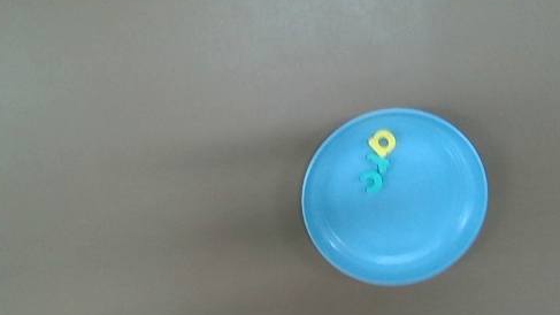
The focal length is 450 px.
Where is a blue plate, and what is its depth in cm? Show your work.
Location: (396, 206)
Endpoints: (330, 262), (459, 132)
Span in the image = √((459 - 330)² + (262 - 132)²) = 183 px
True span ≈ 19.4 cm
Distance from the camera = focal length × true span / span in the image = 450 × 19.4 / 183 = 47.7 cm
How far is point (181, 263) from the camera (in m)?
0.540
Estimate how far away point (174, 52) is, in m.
0.470
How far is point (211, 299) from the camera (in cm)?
55.1
